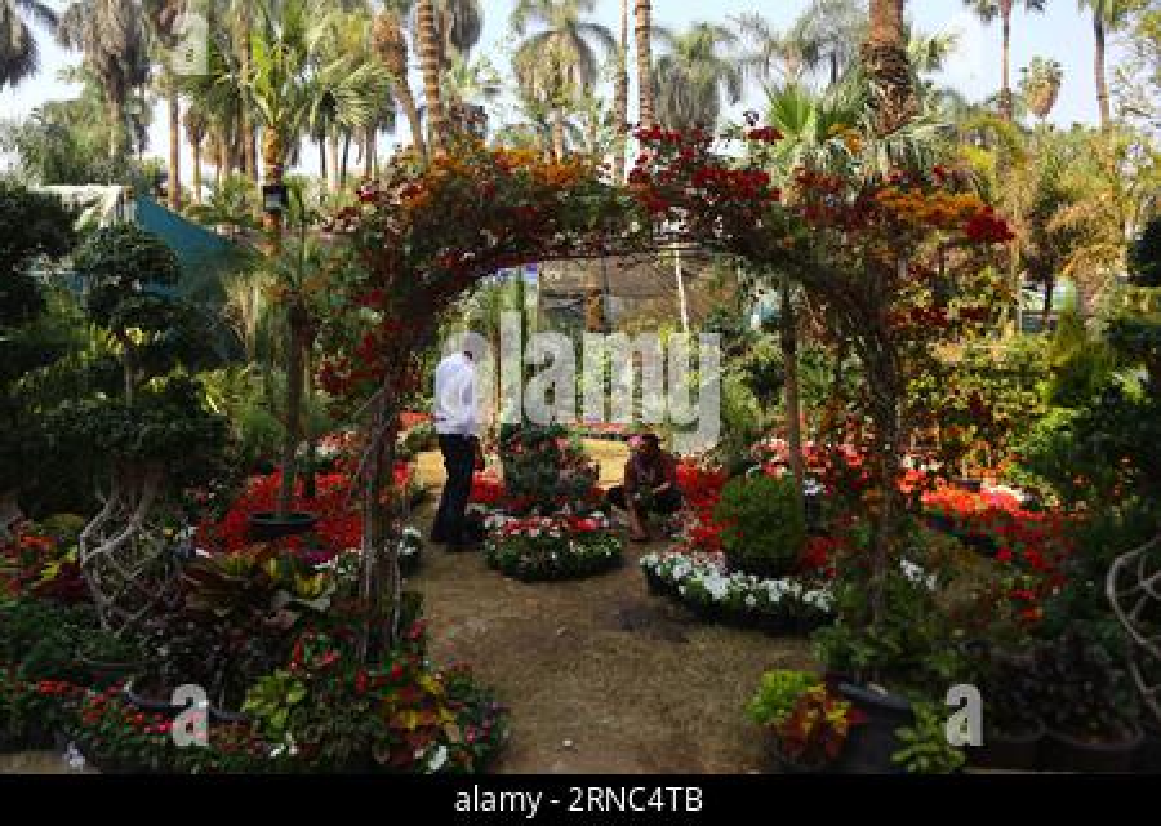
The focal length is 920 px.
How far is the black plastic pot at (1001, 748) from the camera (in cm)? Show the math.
Endpoints: (968, 750), (1039, 750)
Physical span: about 30.5 cm
Apparent span = 1039 - 968 = 71 px
Depth = focal length * physical span / apparent span = 920 * 30.5 / 71 = 395.2 cm
